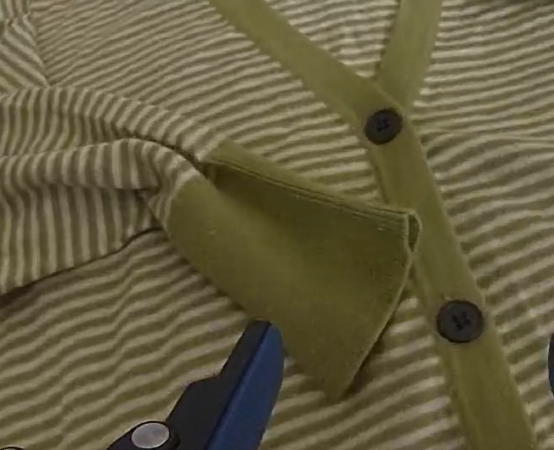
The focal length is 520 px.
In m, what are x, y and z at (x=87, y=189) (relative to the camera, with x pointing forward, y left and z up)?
(0.201, 0.078, 0.013)

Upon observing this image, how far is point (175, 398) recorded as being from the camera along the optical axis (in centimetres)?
16.8

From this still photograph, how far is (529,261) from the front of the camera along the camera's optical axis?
15.7 centimetres

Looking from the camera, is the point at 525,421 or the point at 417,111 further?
the point at 417,111

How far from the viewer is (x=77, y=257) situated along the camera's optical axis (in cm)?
19.9

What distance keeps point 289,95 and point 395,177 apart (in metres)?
0.057

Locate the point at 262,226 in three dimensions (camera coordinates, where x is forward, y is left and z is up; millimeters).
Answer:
(174, 5, 0)

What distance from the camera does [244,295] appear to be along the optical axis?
0.168 meters

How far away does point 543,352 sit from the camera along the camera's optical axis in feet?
0.471

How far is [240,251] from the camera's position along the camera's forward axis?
0.172 meters

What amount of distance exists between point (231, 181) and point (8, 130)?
138mm

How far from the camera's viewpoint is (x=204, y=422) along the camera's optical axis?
0.085 m

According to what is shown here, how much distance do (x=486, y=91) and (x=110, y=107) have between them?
0.159 metres

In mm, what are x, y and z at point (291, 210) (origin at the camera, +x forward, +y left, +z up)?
(172, -5, 5)

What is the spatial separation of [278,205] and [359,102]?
2.30 inches

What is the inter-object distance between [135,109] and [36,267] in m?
0.077

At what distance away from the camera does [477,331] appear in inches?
6.02

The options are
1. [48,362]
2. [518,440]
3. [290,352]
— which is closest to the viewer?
[518,440]

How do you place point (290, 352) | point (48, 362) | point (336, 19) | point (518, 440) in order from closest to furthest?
point (518, 440) < point (290, 352) < point (48, 362) < point (336, 19)

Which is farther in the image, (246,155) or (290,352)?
(246,155)

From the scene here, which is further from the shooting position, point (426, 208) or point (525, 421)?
point (426, 208)

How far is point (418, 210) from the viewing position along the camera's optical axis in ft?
0.573

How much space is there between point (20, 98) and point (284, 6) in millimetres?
140
